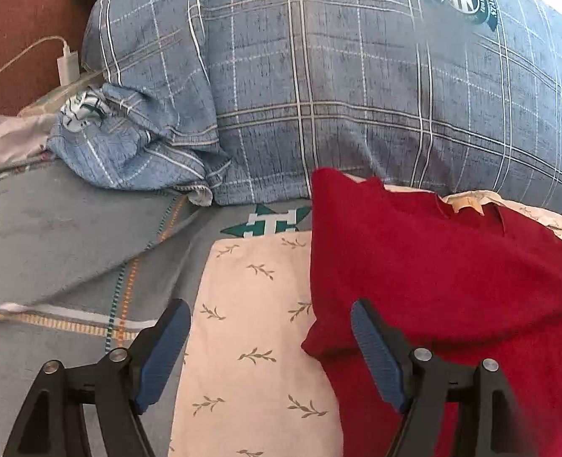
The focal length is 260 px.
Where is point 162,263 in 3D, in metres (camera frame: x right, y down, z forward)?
(-0.108, 0.032, 0.218)

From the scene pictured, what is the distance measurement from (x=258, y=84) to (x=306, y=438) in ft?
1.07

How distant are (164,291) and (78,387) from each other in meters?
0.16

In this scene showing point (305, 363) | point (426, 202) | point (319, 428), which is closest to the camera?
point (319, 428)

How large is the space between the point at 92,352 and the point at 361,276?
199 mm

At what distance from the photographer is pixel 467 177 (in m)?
0.28

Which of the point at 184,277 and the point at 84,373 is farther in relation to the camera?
the point at 184,277

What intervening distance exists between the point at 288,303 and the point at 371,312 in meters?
0.10

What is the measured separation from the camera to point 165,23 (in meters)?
0.23

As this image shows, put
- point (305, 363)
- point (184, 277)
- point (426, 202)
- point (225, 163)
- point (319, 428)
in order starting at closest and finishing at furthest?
point (319, 428)
point (305, 363)
point (184, 277)
point (426, 202)
point (225, 163)

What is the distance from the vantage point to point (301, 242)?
0.803 feet

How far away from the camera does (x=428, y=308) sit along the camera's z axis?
0.494 ft

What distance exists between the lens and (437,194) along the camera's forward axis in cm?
30.1

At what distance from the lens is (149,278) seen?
0.20 metres

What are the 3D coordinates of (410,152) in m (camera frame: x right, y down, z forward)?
(0.158, -0.092, 0.276)

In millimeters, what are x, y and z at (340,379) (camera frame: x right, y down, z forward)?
(37, 92, 137)

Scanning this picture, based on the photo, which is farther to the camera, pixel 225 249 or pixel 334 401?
pixel 225 249

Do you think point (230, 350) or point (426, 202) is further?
point (426, 202)

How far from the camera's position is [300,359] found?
15.8 centimetres

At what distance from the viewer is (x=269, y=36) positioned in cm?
24.2

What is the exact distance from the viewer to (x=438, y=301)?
6.06 inches

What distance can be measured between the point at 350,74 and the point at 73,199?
311 mm

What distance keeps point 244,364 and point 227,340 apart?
2.4 centimetres
